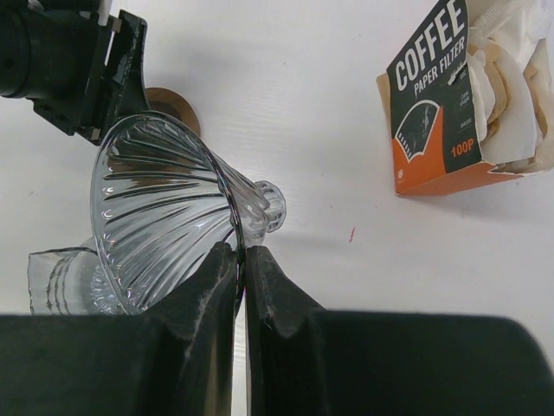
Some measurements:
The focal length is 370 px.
> Of the spot at pixel x=330, y=248 and the spot at pixel x=157, y=340, which sits deeper in the scene?
the spot at pixel x=330, y=248
> In this picture, how far from the camera is the spot at pixel x=105, y=45? (in cm)
24.6 centimeters
> Of the spot at pixel x=523, y=275 and the spot at pixel x=28, y=55, which has the smaller depth?
the spot at pixel x=28, y=55
